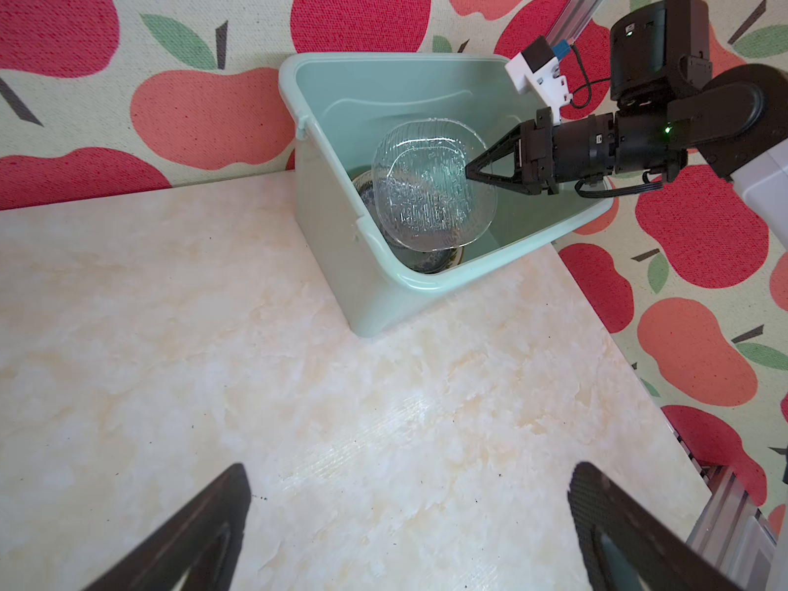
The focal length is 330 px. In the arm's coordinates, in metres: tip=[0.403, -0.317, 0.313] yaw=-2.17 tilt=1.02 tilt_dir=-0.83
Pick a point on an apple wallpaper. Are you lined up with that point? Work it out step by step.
Apple wallpaper: at (105, 97)
Going straight down, the gripper lands at: (308, 488)
Gap right in the picture ≈ -0.246 m
Gap up in the picture ≈ 0.313 m
Picture right, in the arm's axes = (cos(yaw), sin(yaw)) = (cos(-2.17), sin(-2.17)) = (-0.564, -0.826)
Picture up, in the arm's axes = (-sin(yaw), cos(yaw)) = (0.826, -0.564)
Move = gap right × picture right + gap up × picture up = -0.246 × (-0.564, -0.826) + 0.313 × (0.826, -0.564) = (0.397, 0.027) m
New position = tip + move = (0.403, -0.317) + (0.397, 0.027) = (0.800, -0.290) m
Length of the move = √(0.397² + 0.027²) = 0.398 m
Lined up (within 0.02 m)? 0.398 ≥ 0.02, so no
